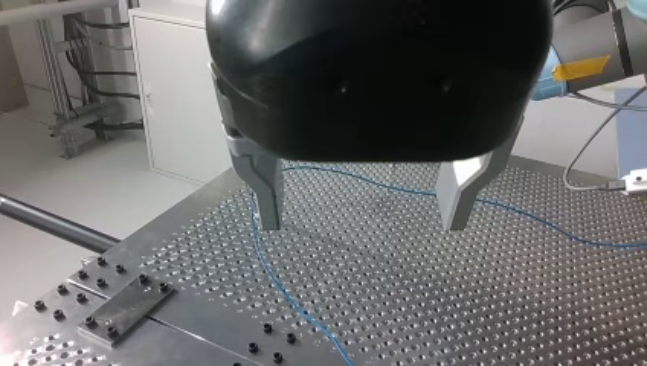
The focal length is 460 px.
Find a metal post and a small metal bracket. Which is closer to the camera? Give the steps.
Metal post: at (84, 237), depth ≈ 68.4 cm
Small metal bracket: at (115, 317), depth ≈ 51.4 cm
Depths: 51.4 < 68.4
Closer: small metal bracket
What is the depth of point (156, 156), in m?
2.081
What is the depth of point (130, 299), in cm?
54.0
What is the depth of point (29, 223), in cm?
71.8
